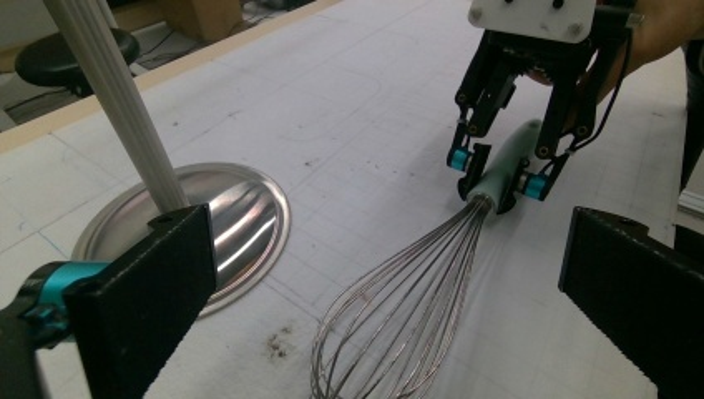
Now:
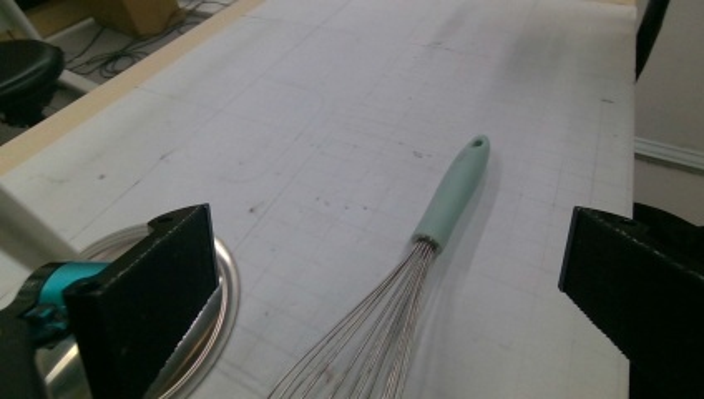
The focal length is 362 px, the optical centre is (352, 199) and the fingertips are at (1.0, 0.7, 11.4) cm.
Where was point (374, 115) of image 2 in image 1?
[427, 102]
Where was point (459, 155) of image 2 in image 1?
[514, 133]
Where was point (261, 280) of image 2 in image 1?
[311, 218]
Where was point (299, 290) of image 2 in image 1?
[345, 230]
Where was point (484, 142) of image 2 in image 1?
[537, 125]
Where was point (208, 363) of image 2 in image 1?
[257, 276]
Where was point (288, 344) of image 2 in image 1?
[331, 273]
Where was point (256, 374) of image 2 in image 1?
[299, 292]
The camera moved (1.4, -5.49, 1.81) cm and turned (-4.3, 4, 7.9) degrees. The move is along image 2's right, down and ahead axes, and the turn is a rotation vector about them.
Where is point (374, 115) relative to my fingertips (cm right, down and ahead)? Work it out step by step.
In image 1: (427, 102)
Lens distortion: small
Without the rotation = (427, 102) rotated by (4.3, -4, -7.9) degrees = (386, 66)
Parallax in y = 66 − 115 = -49 px
Pixels from centre = 66 − 199 = -133 px
Depth = (focal length × move down − pixels from centre × move ahead) / parallax = (362 × (-5.49) − (-133) × 1.81) / (-49) = (-1987.38 − (-240.73)) / (-49) = -1746.65 / (-49) = 35.6 cm
Right of the camera = (x − centre x) × depth / focal length = (374 − 352) × 35.6 / 362 = 2.2 cm
Down from the camera = (y − centre y) × depth / focal length = (115 − 199) × 35.6 / 362 = -8.3 cm
From the fingertips = (right, down, depth) − fingertips = (2.2, -8.3, 35.6) − (1.0, 0.7, 11.4) = (1.2, -9.0, 24.2) cm
Between the fingers? no
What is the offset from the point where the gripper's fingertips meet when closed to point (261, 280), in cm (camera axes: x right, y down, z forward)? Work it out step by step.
In image 1: (311, 218)
Lens distortion: small
Without the rotation = (311, 218) rotated by (4.3, -4, -7.9) degrees = (286, 198)
Parallax in y = 198 − 280 = -82 px
Pixels from centre = 198 − 199 = -1 px
Depth = (focal length × move down − pixels from centre × move ahead) / parallax = (362 × (-5.49) − (-1) × 1.81) / (-82) = (-1987.38 − (-1.81)) / (-82) = -1985.57 / (-82) = 24.2 cm
Right of the camera = (x − centre x) × depth / focal length = (261 − 352) × 24.2 / 362 = -6.1 cm
Down from the camera = (y − centre y) × depth / focal length = (280 − 199) × 24.2 / 362 = 5.4 cm
From the fingertips = (right, down, depth) − fingertips = (-6.1, 5.4, 24.2) − (1.0, 0.7, 11.4) = (-7.1, 4.7, 12.8) cm
Between the fingers? no
